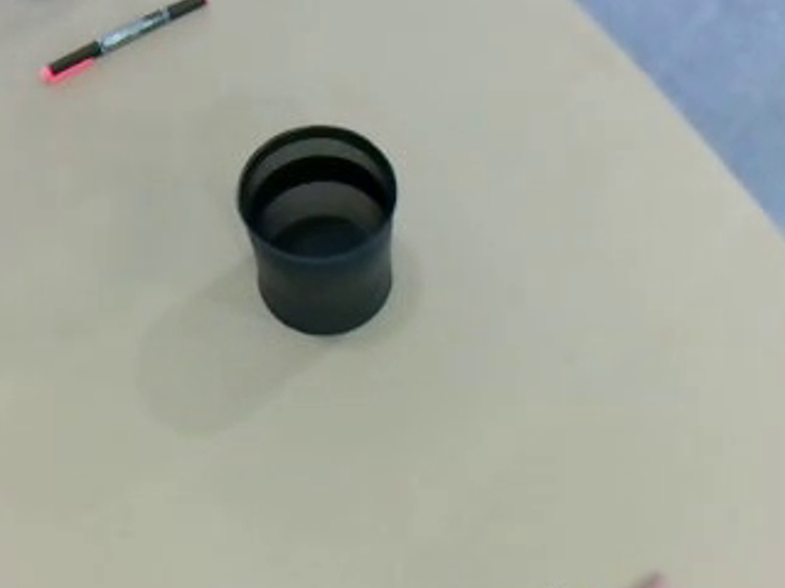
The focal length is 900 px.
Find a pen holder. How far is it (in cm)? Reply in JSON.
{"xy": [316, 198], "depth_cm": 50.4}
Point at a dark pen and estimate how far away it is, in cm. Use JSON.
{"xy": [188, 3], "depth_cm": 62.5}
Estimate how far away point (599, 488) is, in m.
0.485
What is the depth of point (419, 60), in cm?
59.8
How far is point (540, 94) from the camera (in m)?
0.580
